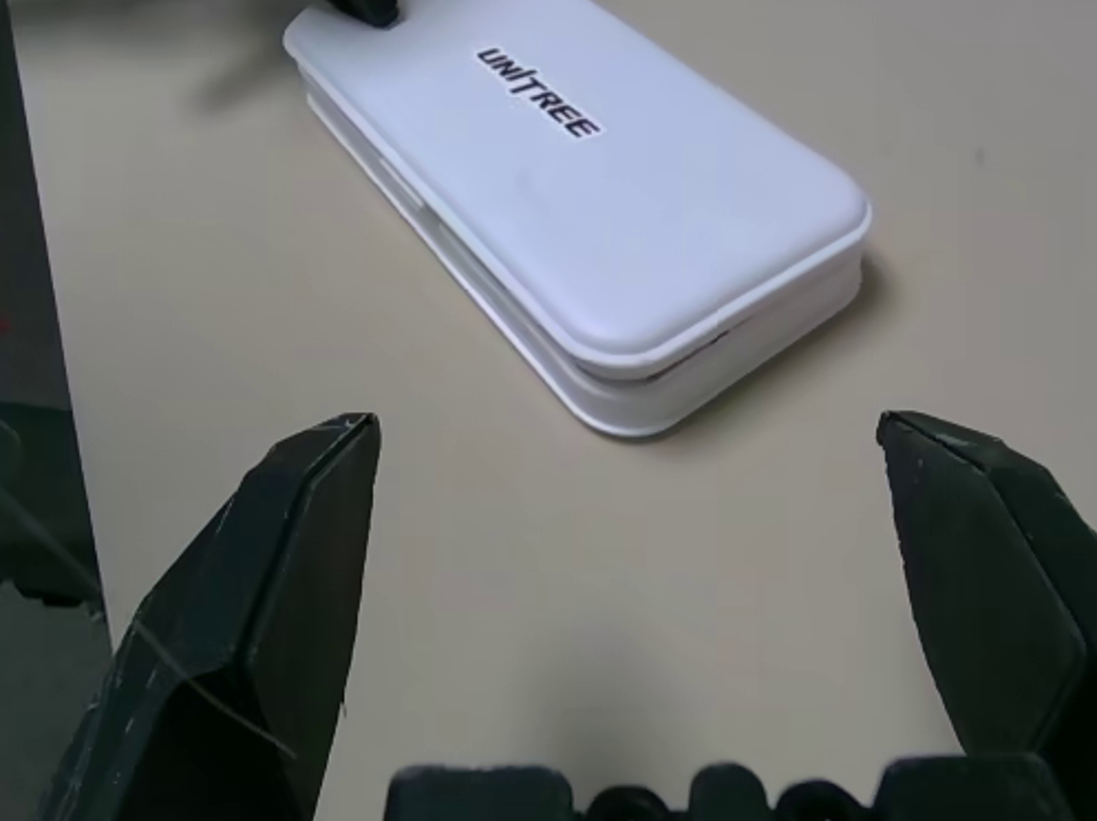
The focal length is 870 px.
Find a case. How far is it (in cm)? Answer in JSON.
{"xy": [577, 177], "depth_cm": 22.2}
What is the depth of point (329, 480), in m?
0.101
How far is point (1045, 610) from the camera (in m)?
0.081
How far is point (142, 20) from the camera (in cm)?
34.7
